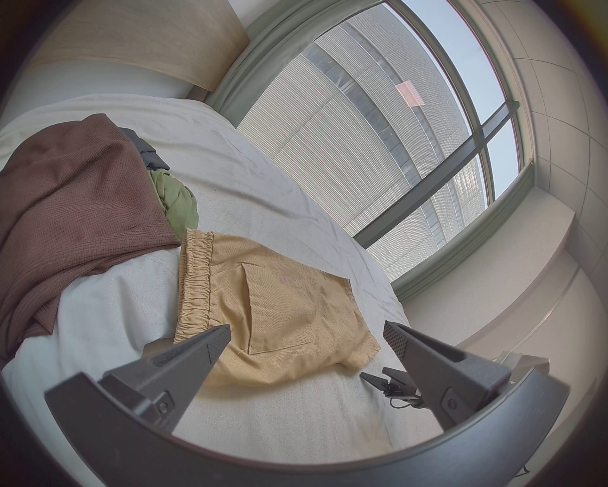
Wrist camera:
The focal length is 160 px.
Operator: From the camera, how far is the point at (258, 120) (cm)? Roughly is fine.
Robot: 89 cm.
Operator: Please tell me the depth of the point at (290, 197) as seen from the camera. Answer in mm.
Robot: 722 mm.
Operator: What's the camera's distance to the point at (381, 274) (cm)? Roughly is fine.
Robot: 127 cm.
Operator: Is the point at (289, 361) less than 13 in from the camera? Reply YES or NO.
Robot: YES.
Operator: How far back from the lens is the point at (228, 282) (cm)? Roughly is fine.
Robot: 18 cm.
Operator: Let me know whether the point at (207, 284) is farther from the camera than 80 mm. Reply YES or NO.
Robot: YES.
